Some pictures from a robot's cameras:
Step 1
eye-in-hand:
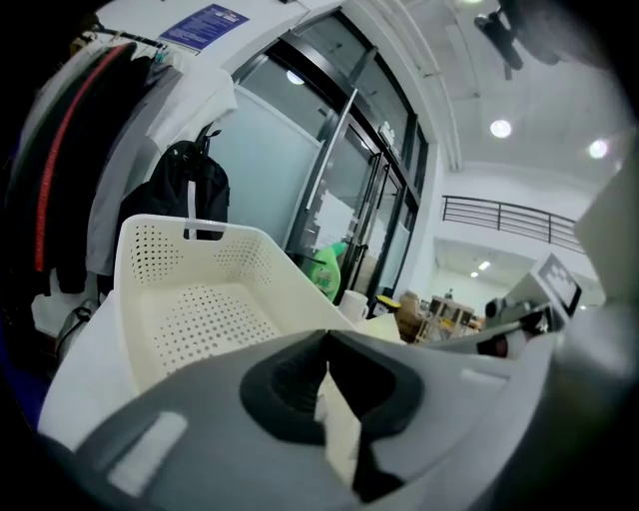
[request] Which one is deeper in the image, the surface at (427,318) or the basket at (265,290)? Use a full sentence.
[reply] Looking at the basket at (265,290) and the surface at (427,318), the one further back is the surface at (427,318).
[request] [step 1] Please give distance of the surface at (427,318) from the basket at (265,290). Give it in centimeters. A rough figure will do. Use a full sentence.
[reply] A string stretched from the surface at (427,318) to the basket at (265,290) would measure 217 centimetres.
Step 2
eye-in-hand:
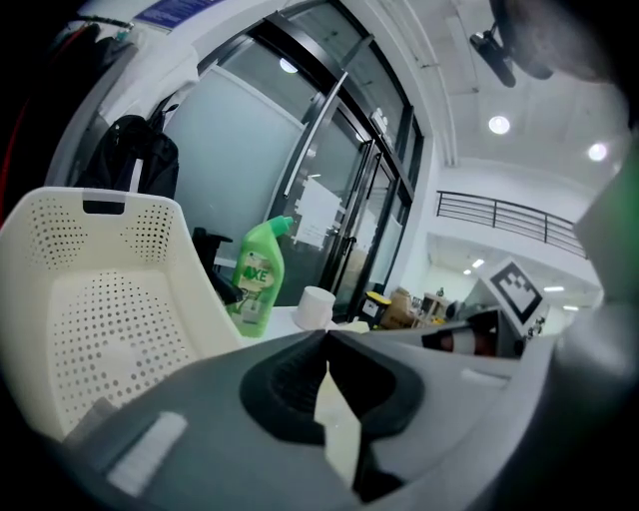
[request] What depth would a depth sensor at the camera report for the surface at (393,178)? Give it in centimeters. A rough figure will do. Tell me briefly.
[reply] The scene depth at the surface at (393,178) is 223 centimetres.
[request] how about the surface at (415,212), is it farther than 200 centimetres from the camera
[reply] Yep
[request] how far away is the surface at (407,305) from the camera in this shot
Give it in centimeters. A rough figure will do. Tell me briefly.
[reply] The scene depth at the surface at (407,305) is 225 centimetres.
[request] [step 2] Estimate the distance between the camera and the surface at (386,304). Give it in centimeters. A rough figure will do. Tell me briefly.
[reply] The depth of the surface at (386,304) is 226 centimetres.
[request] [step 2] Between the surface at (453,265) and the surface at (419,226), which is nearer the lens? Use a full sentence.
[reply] Depth-wise, of the surface at (419,226) and the surface at (453,265), the nearer is the surface at (419,226).
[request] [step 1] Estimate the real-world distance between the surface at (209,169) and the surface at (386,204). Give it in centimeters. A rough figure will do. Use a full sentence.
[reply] The distance from the surface at (209,169) to the surface at (386,204) is 222 centimetres.
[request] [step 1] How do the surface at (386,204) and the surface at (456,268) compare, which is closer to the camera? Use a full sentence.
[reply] Between the surface at (386,204) and the surface at (456,268), the one that comes first in depth is the surface at (386,204).
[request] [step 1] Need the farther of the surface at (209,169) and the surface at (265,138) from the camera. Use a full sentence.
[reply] Between the surface at (209,169) and the surface at (265,138), the object deeper in the scene is the surface at (265,138).
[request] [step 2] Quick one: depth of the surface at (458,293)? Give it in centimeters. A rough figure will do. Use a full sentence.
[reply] The surface at (458,293) lies at roughly 335 centimetres from the camera.
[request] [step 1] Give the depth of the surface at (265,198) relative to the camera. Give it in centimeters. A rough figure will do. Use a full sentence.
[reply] The surface at (265,198) lies at roughly 104 centimetres from the camera.
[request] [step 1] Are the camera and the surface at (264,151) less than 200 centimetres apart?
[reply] Yep
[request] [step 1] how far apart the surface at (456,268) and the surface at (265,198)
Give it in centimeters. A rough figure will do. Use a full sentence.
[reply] The real-world distance between the surface at (456,268) and the surface at (265,198) is approximately 508 centimetres.
